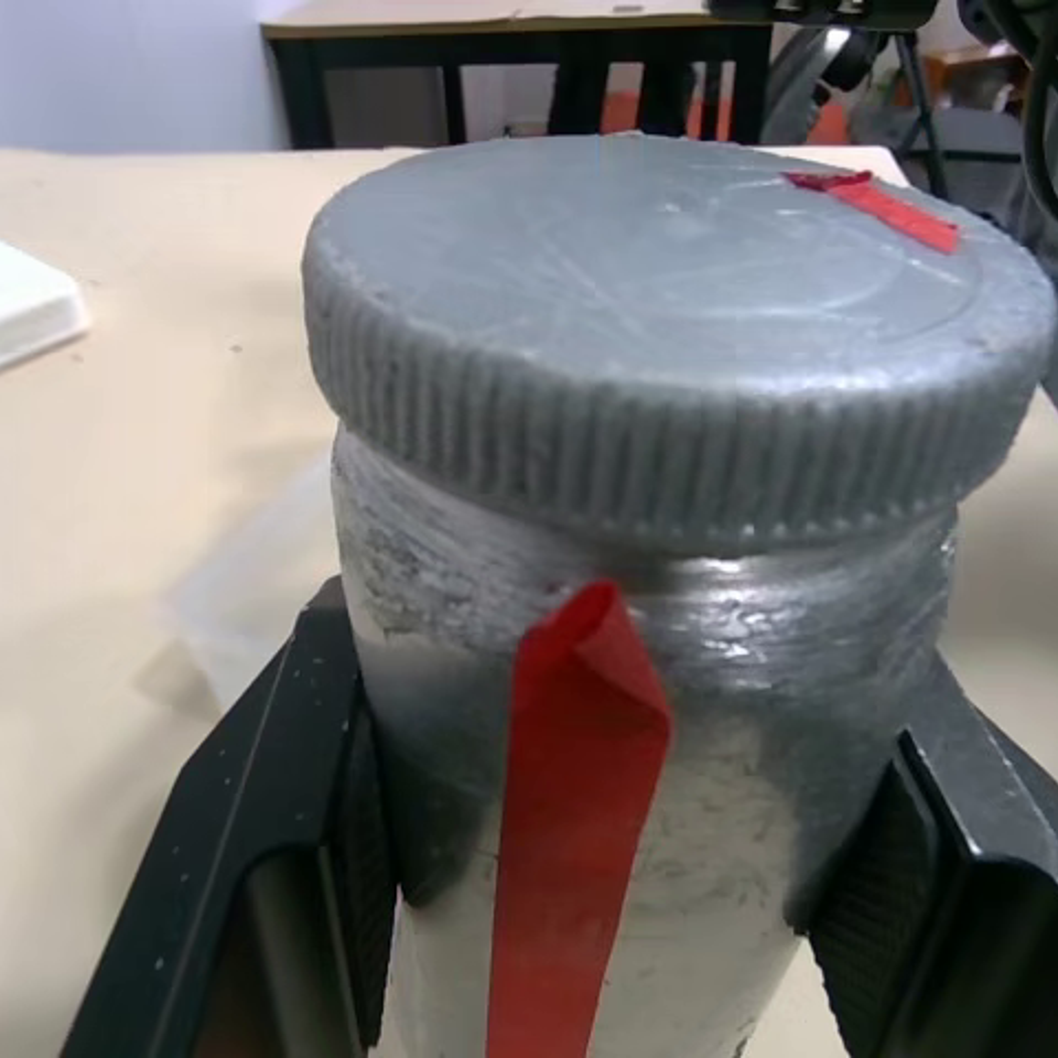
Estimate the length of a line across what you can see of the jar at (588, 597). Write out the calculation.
True size ≈ 4.2 cm
Endpoints: (347, 597), (946, 597)
Apparent size = 946 - 347 = 599 px
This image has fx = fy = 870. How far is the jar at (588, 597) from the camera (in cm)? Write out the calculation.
Distance = focal length · true size / apparent size = 870 · 4.2 / 599 = 6.1 cm
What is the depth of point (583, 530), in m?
0.052
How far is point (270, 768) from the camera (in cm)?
6.2
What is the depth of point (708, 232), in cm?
6.2
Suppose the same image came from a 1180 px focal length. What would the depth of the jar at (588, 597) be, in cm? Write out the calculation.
Distance = focal length · true size / apparent size = 1180 · 4.2 / 599 = 8.3 cm
